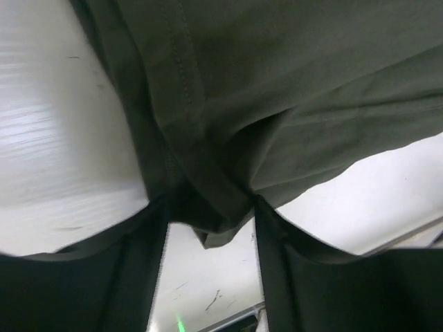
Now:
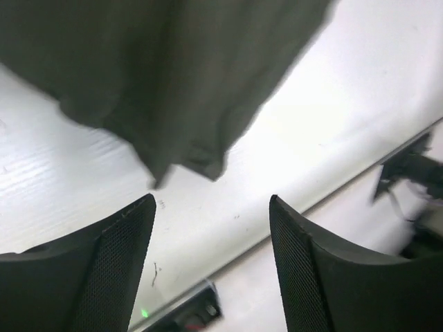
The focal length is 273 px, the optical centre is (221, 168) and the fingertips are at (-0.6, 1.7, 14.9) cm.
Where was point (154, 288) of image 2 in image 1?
[205, 312]
